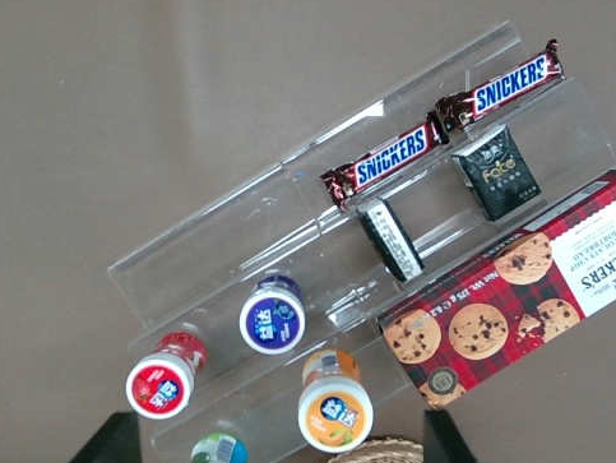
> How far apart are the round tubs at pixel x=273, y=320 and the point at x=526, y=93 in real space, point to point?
30.4 cm
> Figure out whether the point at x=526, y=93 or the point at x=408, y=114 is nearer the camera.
The point at x=526, y=93
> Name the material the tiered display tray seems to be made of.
Clear plastic
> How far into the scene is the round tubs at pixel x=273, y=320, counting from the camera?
40.0 cm
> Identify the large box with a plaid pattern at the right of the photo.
It is a box of cookies.
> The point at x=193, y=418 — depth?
53.4 cm
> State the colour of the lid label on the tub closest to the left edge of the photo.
The label on that tub's lid is red.
